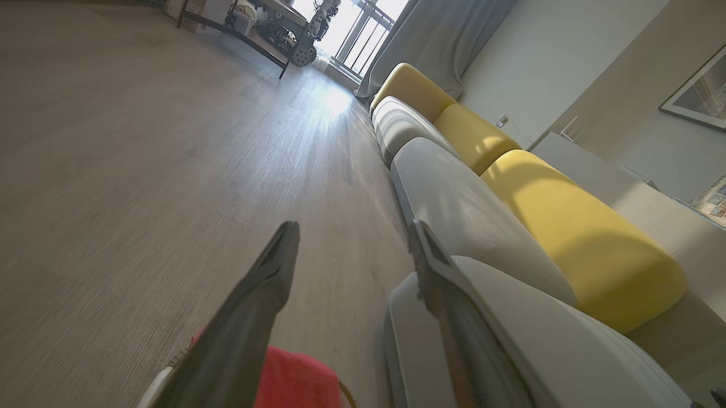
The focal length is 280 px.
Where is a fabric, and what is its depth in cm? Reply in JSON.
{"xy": [626, 276], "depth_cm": 96.3}
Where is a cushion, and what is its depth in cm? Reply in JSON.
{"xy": [401, 125], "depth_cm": 194.4}
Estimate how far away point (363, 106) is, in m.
3.225
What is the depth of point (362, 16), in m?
3.369
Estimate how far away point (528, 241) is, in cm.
108.3
